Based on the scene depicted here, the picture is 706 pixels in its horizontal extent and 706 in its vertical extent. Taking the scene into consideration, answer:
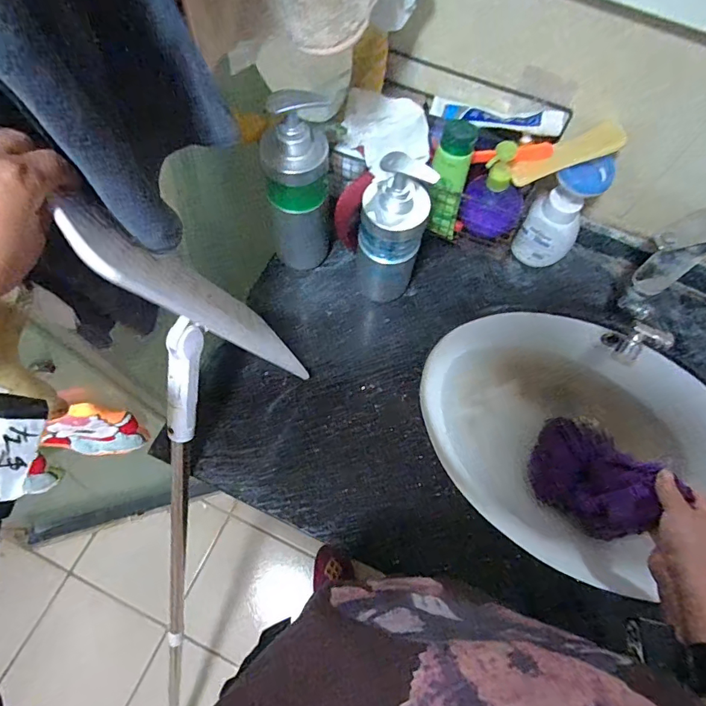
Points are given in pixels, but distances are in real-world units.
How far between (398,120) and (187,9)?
30.4 cm

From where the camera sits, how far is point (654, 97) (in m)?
0.50

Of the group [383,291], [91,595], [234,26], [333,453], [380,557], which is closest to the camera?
[234,26]

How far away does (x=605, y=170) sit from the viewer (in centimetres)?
55.7

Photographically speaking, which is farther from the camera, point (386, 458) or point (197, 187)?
point (197, 187)

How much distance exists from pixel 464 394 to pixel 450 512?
22.2 centimetres

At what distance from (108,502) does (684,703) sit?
1340 mm

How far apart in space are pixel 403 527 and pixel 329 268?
0.37 metres

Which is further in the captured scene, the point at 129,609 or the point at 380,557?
the point at 129,609

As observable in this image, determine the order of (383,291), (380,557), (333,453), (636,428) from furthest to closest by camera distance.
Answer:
1. (636,428)
2. (383,291)
3. (333,453)
4. (380,557)

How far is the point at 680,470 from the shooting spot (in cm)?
72.0

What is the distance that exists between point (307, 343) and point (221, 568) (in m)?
0.86

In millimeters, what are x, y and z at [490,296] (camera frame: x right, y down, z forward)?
(202, -83, 678)

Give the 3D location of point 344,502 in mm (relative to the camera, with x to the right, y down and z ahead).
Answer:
(-10, 181, 560)

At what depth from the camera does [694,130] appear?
52.4 centimetres

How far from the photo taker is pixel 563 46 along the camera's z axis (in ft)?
1.64

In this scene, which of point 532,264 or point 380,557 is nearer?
point 380,557

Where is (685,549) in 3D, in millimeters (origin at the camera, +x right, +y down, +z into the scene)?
(321, 189, 445)

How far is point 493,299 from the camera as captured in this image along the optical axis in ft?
2.23

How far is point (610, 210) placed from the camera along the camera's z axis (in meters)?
0.65

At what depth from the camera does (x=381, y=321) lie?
2.098 feet

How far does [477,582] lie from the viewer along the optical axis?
1.660ft

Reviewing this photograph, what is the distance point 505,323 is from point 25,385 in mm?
727
